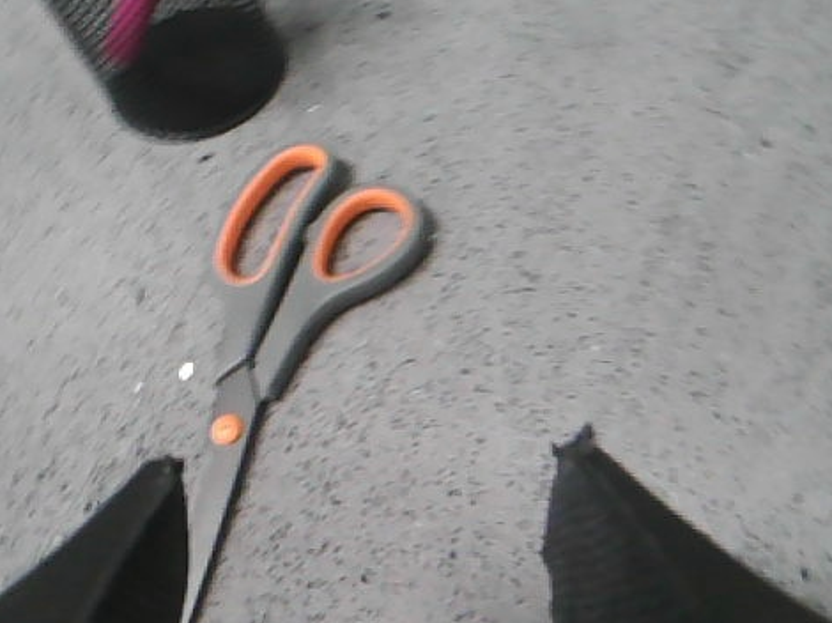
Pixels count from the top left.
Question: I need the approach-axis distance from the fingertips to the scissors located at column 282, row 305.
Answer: 185 mm.

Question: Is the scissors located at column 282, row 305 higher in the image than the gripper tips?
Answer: Yes.

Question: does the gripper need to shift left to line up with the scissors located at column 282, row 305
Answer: Yes.

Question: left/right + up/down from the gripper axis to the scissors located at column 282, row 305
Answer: Left 30 mm, then down 45 mm.

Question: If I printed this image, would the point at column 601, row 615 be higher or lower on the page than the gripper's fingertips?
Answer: Lower.

